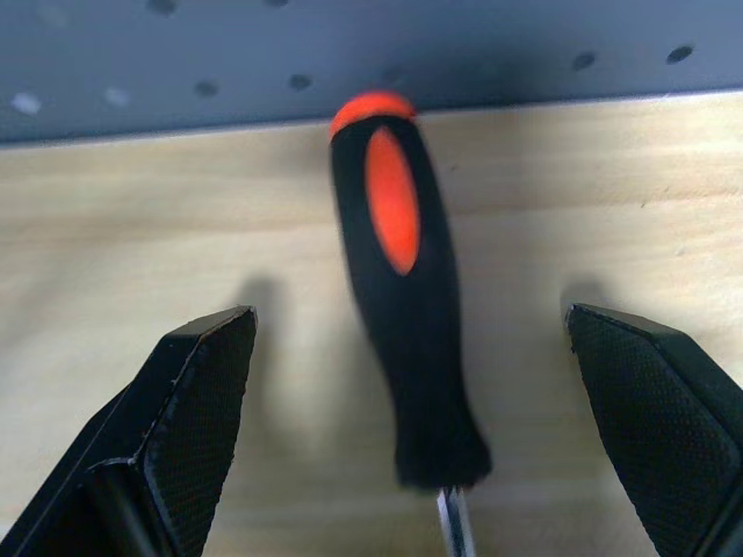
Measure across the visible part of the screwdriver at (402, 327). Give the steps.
Actual span ≈ 2.0 cm
Edges: (368, 335), (459, 316)
Span in the image = √((459 − 368)² + (335 − 316)²) = 93 px
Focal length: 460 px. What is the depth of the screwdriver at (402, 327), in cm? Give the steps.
Depth = focal length × actual span ÷ span in the image = 460 × 2.0 ÷ 93 = 9.9 cm
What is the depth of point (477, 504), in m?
0.089
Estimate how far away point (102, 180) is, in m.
0.136
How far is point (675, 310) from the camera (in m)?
0.109
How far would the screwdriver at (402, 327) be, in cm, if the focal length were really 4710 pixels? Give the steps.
Depth = focal length × actual span ÷ span in the image = 4710 × 2.0 ÷ 93 = 101.3 cm
